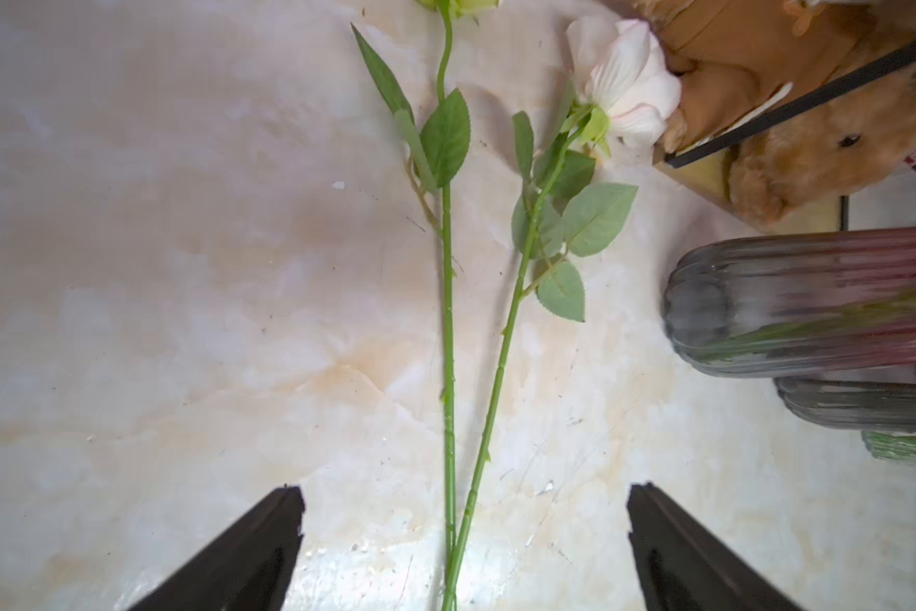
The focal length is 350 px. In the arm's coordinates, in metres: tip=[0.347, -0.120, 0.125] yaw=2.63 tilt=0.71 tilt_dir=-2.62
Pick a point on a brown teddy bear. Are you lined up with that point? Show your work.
Brown teddy bear: pixel (747, 48)
Going straight down, the gripper lands at: (381, 427)
Gap right in the image ≈ 0.229 m
Gap up in the image ≈ 0.236 m
Image right, in the arm's axes = (cos(yaw), sin(yaw)) = (cos(2.63), sin(2.63)) = (-0.872, 0.490)
Image up, in the arm's axes = (-sin(yaw), cos(yaw)) = (-0.490, -0.872)
Move = gap right * image right + gap up * image up = 0.229 * (-0.872, 0.490) + 0.236 * (-0.490, -0.872) = (-0.315, -0.094) m
Target = tip + move = (0.347, -0.120) + (-0.315, -0.094) = (0.032, -0.214) m
Length of the move = sqrt((-0.315)^2 + (-0.094)^2) = 0.329 m
Lined up (within 0.02 m)? 0.329 >= 0.02, so no
